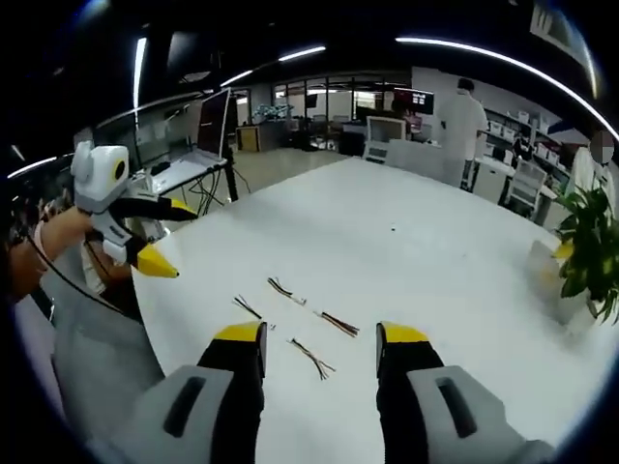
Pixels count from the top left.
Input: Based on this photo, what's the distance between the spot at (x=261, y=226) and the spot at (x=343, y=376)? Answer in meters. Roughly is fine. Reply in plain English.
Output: The segment joining the spot at (x=261, y=226) and the spot at (x=343, y=376) has a length of 0.42 m.
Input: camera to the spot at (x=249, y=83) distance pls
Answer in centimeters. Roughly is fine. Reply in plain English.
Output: Along the camera's viewing axis, the spot at (x=249, y=83) is 452 cm out.
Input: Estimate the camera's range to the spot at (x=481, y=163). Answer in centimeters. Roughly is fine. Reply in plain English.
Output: The depth of the spot at (x=481, y=163) is 186 cm.
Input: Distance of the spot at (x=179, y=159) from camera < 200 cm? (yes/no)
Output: Yes
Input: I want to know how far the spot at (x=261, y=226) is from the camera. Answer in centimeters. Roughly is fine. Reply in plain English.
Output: From the lens, the spot at (x=261, y=226) is about 54 cm away.
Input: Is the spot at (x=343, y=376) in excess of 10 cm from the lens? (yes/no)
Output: Yes
